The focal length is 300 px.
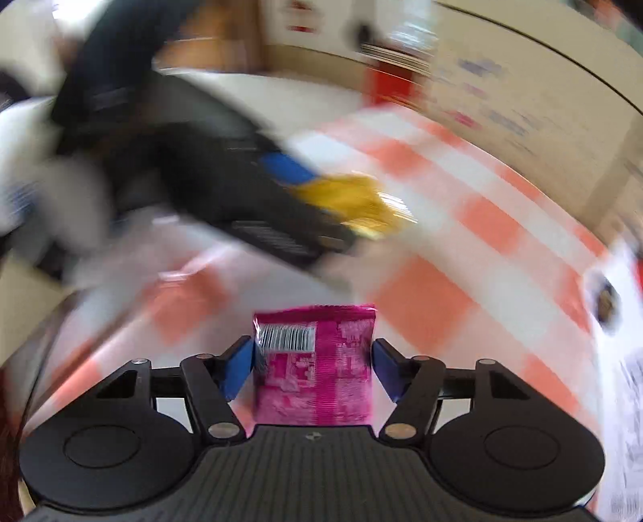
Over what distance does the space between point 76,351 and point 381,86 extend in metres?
0.670

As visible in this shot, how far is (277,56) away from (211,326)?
1395 millimetres

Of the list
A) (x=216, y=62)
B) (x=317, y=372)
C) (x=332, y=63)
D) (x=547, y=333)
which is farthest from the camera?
(x=216, y=62)

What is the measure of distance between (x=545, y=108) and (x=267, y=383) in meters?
0.352

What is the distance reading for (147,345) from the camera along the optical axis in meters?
0.169

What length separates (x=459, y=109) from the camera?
0.294 m

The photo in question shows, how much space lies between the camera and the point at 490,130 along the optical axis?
0.918 feet

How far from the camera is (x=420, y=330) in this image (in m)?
0.171

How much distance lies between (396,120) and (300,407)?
1.082 ft

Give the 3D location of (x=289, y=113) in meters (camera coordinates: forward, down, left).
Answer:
(0.866, -0.522, 0.075)

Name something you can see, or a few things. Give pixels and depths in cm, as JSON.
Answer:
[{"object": "yellow packet", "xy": [354, 200], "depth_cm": 19.0}, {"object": "pink snack packet", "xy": [317, 369], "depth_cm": 12.1}]

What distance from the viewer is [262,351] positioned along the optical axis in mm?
124

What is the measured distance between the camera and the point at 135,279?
19.7 centimetres

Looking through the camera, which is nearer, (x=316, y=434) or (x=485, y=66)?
(x=316, y=434)

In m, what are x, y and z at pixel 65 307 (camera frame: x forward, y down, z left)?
(0.183, 0.027, 0.204)

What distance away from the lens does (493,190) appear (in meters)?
0.249

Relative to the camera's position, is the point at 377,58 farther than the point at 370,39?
No

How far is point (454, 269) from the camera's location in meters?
0.195
